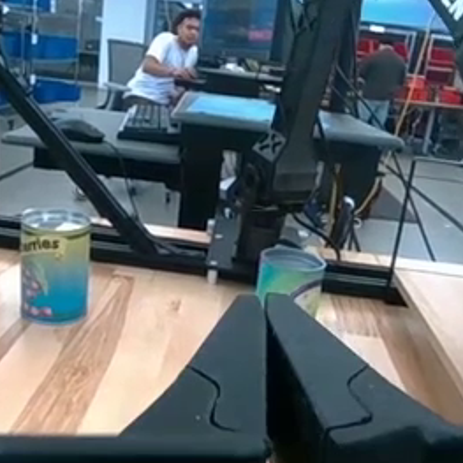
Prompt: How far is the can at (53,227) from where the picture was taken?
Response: Approximately 545 mm.

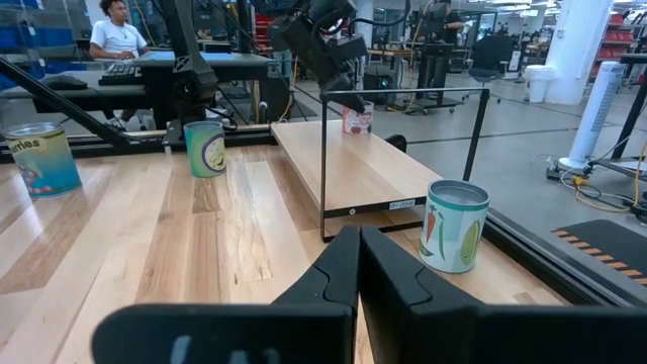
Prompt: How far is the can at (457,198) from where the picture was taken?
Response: Approximately 356 mm.

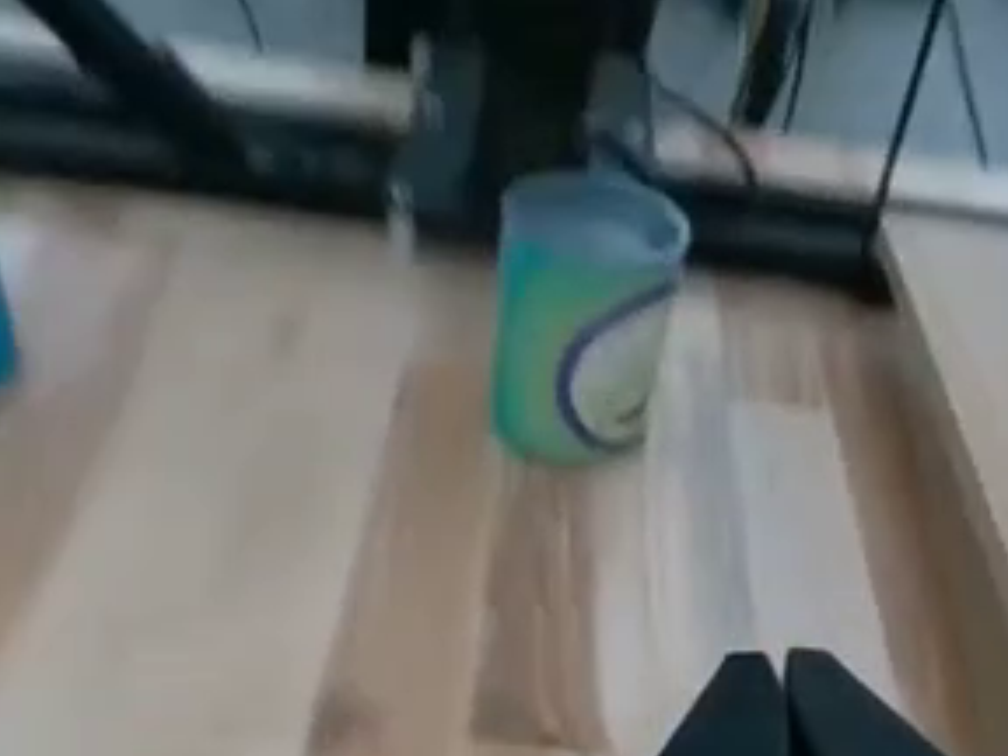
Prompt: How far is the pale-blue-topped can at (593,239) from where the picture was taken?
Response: Approximately 380 mm.

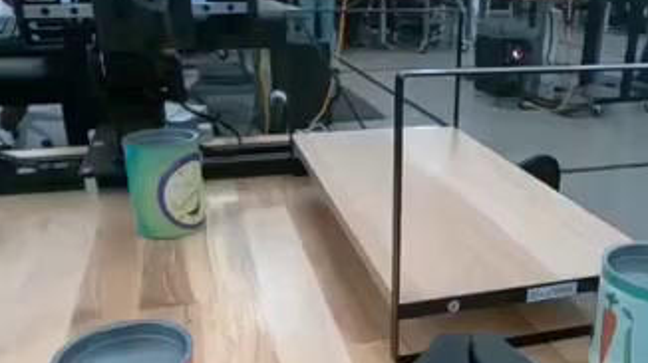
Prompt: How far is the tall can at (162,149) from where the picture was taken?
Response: Approximately 545 mm.

